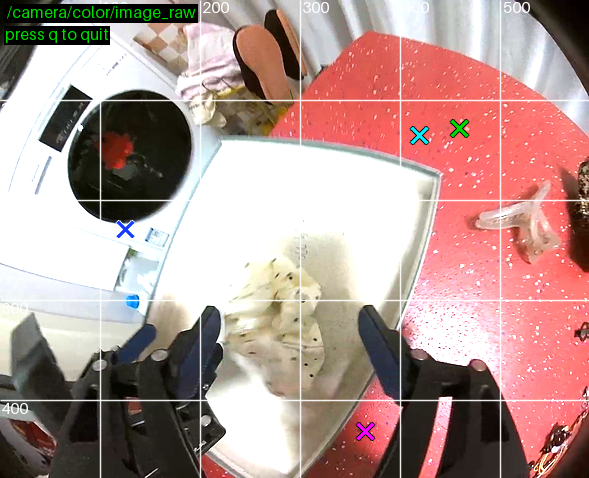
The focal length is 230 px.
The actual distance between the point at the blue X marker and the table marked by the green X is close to 98cm.
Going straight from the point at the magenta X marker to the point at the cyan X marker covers 26cm.
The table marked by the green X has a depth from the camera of 15cm.
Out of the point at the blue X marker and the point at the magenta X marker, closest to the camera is the point at the magenta X marker.
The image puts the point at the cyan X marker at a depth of 17cm.
